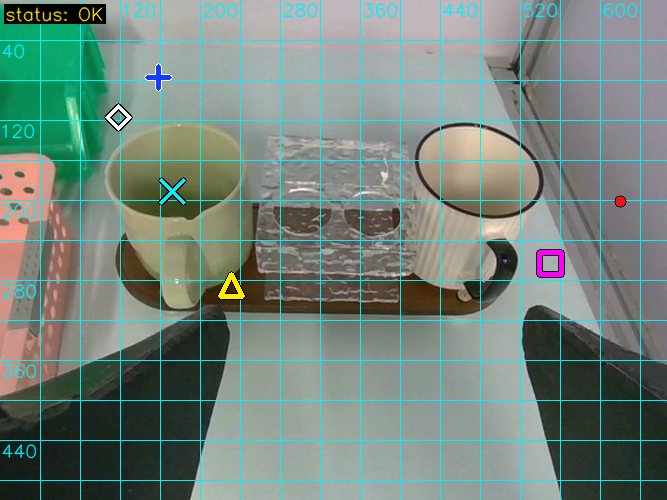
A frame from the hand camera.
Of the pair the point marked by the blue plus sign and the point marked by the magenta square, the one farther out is the point marked by the blue plus sign.
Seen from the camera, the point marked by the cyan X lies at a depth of 38.0 cm.
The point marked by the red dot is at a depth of 48.7 cm.
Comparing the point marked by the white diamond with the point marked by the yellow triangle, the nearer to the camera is the point marked by the yellow triangle.
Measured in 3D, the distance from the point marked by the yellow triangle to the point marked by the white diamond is 25.9 cm.
